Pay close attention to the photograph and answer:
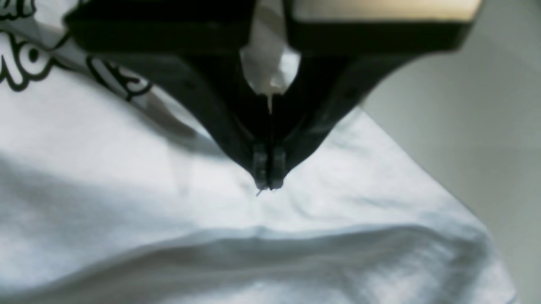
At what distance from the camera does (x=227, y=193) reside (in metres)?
0.164

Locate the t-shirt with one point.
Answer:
(127,190)
